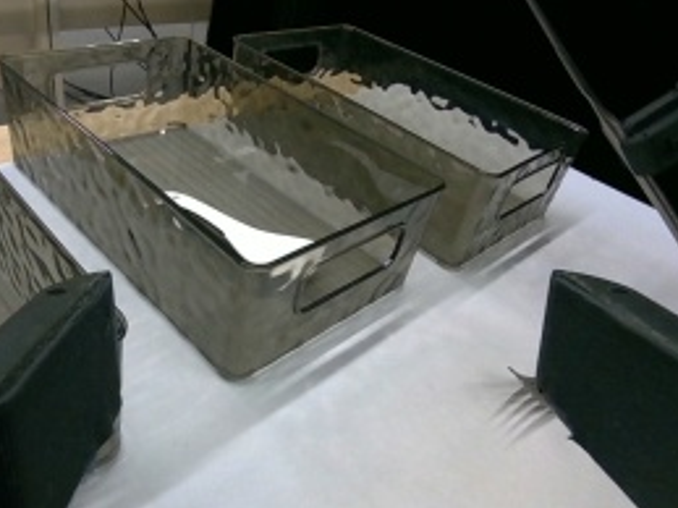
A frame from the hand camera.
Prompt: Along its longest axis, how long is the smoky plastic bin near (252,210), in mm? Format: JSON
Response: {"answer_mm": 270}

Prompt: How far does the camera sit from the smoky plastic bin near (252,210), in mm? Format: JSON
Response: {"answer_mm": 408}

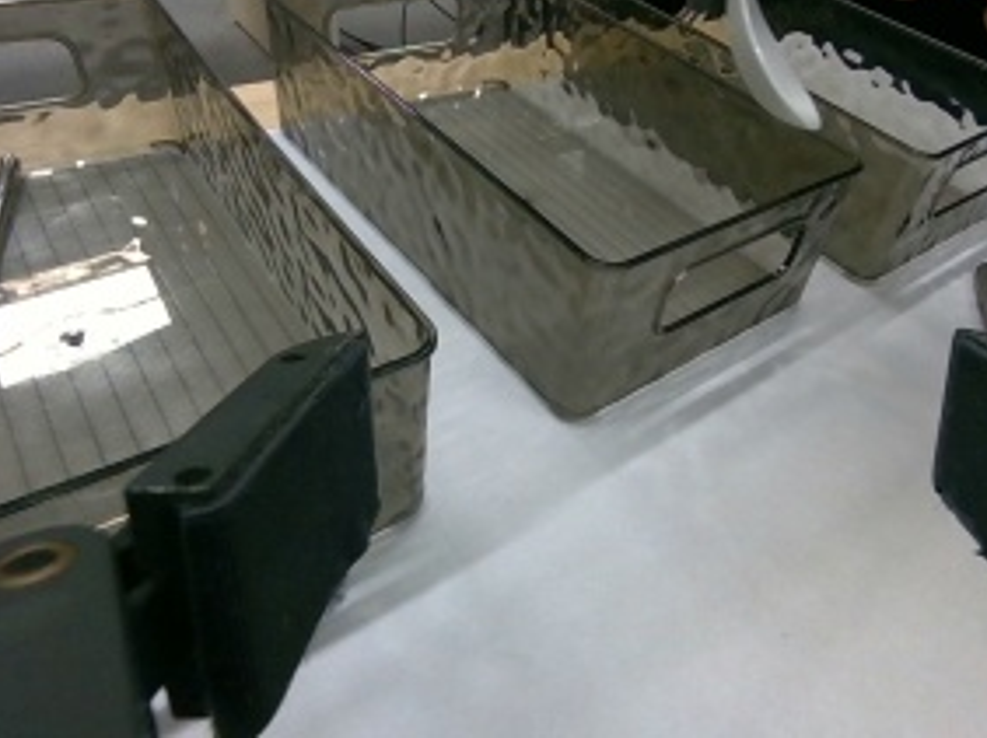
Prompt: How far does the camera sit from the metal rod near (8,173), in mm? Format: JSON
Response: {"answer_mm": 335}

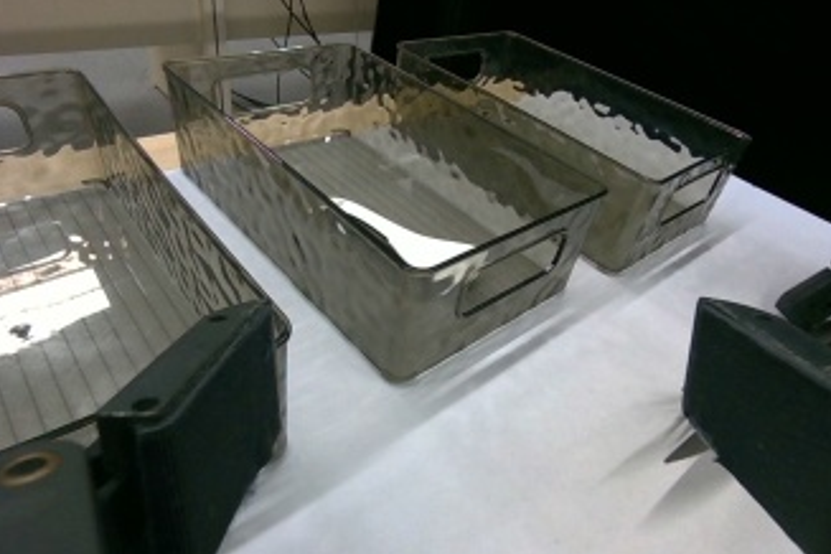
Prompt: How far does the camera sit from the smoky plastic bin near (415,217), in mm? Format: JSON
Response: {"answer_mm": 401}

